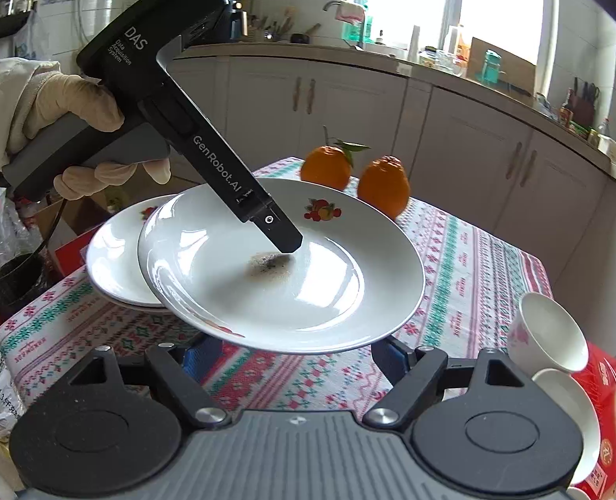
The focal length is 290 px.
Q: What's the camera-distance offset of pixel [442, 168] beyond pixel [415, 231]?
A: 51.6 cm
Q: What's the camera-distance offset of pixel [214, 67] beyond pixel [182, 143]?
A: 95.4 cm
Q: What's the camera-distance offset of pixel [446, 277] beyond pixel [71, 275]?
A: 10.0 cm
